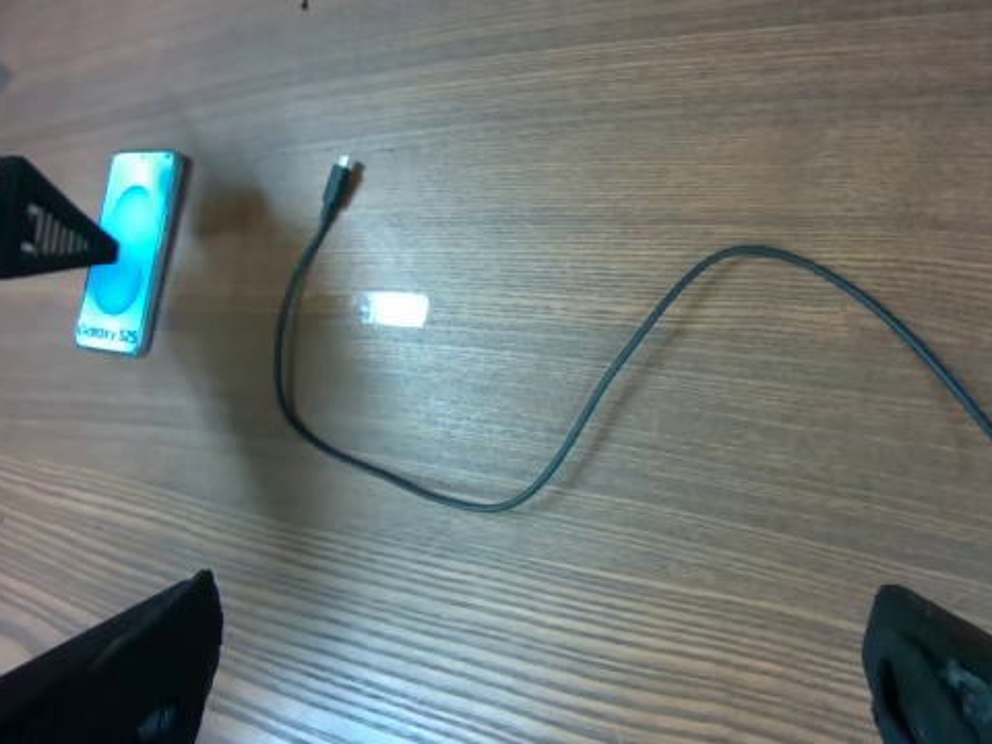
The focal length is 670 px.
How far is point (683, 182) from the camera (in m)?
0.327
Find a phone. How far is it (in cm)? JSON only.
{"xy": [125, 282], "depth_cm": 46.2}
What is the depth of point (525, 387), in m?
0.343
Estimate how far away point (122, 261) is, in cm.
46.6
